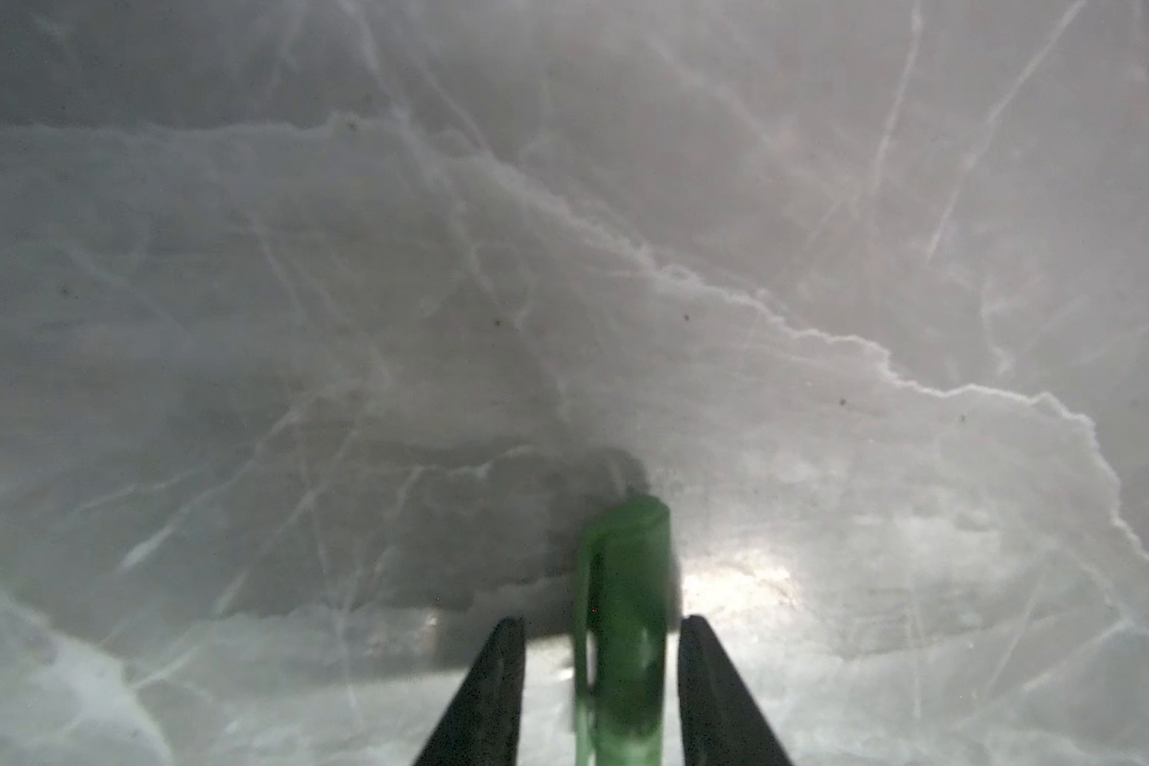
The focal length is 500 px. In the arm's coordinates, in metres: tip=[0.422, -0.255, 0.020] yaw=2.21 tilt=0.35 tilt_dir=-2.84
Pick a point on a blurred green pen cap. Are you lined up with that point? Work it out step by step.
Blurred green pen cap: at (627, 608)
Spot straight below the gripper: (600, 651)
Gap right in the image ~ 0.004 m
Gap up in the image ~ 0.012 m
Image right, in the arm's axes = (cos(yaw), sin(yaw)) = (cos(2.21), sin(2.21)) = (-0.597, 0.803)
Image up, in the arm's axes = (-sin(yaw), cos(yaw)) = (-0.803, -0.597)
Move = gap right * image right + gap up * image up = 0.004 * (-0.597, 0.803) + 0.012 * (-0.803, -0.597) = (-0.012, -0.004) m
New position = tip + move = (0.422, -0.255) + (-0.012, -0.004) = (0.410, -0.259) m
Length of the move = sqrt((-0.012)**2 + (-0.004)**2) = 0.013 m
Lined up (within 0.02 m)? 0.013 < 0.02, so yes
